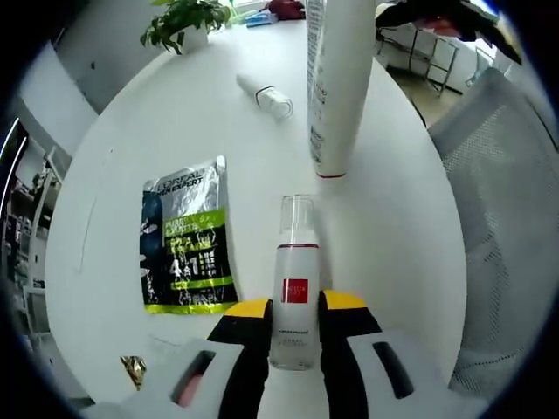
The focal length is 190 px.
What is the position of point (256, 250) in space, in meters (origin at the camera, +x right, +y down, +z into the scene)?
(-0.023, 0.035, 0.153)

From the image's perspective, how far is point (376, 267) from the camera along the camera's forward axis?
5.31 inches

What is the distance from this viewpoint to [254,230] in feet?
0.53

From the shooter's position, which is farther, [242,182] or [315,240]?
[242,182]

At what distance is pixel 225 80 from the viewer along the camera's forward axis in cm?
28.2

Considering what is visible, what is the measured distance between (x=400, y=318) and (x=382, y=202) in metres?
0.11

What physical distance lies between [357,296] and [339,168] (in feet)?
0.33

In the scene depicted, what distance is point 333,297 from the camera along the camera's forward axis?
0.315ft

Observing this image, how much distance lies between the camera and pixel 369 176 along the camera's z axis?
0.549 feet

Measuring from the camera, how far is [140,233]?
170mm

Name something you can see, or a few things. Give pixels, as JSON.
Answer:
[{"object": "small clear pump bottle", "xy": [295, 288]}]

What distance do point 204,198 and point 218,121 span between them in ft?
0.40

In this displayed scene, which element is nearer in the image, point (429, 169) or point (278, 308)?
point (278, 308)

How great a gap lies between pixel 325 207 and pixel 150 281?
0.20 meters

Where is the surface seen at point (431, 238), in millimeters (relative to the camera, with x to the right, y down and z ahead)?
(143, 29, 135)

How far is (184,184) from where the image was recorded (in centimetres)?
18.5

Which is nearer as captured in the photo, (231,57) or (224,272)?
(224,272)

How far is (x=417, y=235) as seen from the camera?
138 millimetres
